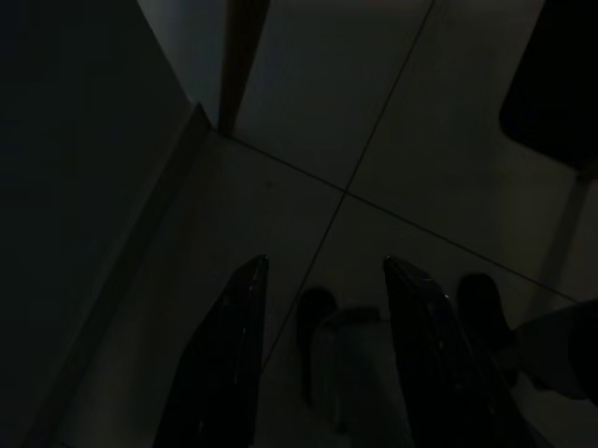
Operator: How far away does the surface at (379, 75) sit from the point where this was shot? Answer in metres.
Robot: 0.701m
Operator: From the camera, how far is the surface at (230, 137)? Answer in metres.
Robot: 0.668m
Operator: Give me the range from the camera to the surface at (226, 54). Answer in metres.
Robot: 0.452m
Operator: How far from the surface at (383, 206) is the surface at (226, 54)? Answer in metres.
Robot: 0.370m
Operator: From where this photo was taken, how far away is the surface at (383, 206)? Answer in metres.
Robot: 0.673m
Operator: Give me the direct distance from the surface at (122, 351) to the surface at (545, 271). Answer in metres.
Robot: 0.756m
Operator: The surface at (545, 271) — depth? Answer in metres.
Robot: 0.675m
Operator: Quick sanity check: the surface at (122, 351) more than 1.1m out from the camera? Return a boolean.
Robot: false
